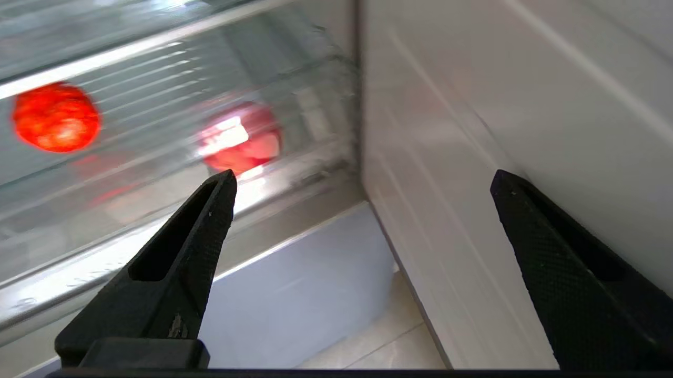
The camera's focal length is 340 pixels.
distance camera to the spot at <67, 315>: 15.1 inches.
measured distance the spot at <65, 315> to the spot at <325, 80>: 15.2 inches.
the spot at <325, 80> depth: 13.4 inches.
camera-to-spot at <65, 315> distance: 15.0 inches.
